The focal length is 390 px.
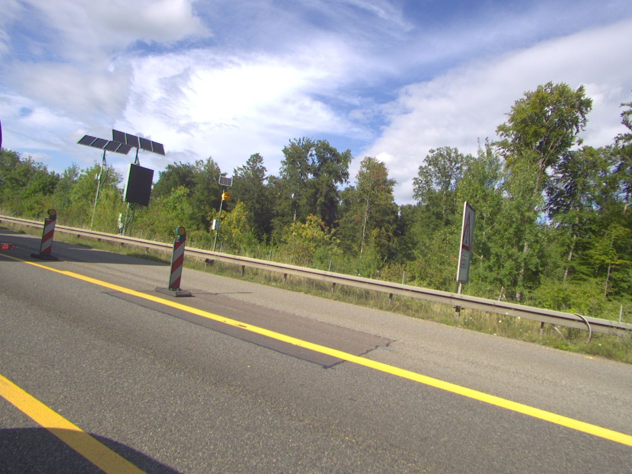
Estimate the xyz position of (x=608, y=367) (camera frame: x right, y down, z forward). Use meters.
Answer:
(5.40, 2.32, 6.88)

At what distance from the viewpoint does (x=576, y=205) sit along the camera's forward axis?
53.7m

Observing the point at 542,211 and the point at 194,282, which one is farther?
the point at 542,211

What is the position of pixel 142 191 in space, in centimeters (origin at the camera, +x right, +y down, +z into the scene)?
(-980, -248, 2272)

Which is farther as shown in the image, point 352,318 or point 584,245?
point 584,245

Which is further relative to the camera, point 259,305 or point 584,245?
point 584,245

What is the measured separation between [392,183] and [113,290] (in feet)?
231

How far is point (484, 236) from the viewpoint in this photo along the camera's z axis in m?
20.3

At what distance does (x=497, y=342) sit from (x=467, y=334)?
0.62 metres

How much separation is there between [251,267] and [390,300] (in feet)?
17.5

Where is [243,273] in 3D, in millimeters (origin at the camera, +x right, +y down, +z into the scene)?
(-2670, 1325, 14583)

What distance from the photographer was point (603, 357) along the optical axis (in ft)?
25.9

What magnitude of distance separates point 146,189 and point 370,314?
1790 centimetres

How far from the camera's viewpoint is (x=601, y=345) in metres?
8.00

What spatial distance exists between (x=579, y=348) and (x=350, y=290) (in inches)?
254

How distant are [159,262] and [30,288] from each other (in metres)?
8.73

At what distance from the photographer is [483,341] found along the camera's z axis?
7807 millimetres

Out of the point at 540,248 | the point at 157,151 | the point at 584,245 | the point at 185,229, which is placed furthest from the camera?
the point at 584,245

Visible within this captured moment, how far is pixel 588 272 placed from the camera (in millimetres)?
48588

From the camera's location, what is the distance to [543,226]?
21178 mm

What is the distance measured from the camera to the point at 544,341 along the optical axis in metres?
8.62

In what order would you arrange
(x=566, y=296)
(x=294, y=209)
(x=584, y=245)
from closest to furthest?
(x=566, y=296)
(x=584, y=245)
(x=294, y=209)

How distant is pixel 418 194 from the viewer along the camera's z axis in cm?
6932
